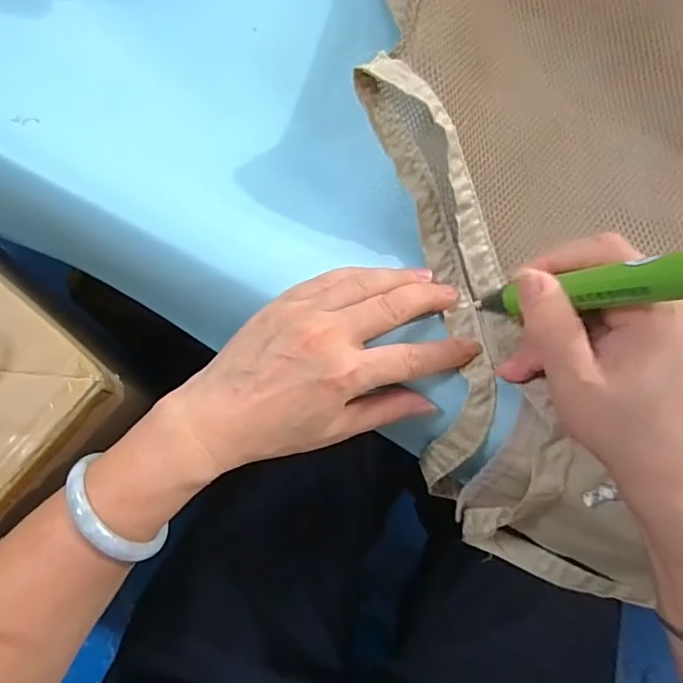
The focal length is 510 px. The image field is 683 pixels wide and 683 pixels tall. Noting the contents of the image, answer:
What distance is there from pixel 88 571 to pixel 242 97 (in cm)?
30.0

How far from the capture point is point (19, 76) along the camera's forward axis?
298mm

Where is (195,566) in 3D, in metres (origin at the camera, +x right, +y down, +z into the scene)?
(-0.122, 0.182, 0.415)

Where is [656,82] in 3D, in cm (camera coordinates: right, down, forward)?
(19.9, -17.1, 37.3)

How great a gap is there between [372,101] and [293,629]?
0.397 m

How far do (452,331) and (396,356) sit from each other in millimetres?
54

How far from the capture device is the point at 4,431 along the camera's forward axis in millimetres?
283

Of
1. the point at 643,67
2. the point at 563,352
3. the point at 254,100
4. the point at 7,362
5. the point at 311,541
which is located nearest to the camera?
the point at 563,352

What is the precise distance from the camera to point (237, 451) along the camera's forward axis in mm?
271

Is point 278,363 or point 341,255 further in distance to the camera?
point 341,255

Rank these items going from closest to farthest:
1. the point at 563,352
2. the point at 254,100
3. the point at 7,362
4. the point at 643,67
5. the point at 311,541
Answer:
1. the point at 563,352
2. the point at 7,362
3. the point at 254,100
4. the point at 643,67
5. the point at 311,541

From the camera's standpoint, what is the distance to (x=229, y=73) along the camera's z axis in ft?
1.079

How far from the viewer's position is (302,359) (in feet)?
0.879

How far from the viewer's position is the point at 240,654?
40.0 cm

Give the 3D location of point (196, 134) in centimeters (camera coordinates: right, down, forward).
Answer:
(-9.6, -13.6, 31.6)

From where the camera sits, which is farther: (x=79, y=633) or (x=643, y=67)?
(x=643, y=67)

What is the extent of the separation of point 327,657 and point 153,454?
271 millimetres

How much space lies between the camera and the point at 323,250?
31.9 centimetres

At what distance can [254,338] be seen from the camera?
0.920 feet

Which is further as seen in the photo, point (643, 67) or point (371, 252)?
point (643, 67)

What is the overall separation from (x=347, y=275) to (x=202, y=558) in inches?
10.79

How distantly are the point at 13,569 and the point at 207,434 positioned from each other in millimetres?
124

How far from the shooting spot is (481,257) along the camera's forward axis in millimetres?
321
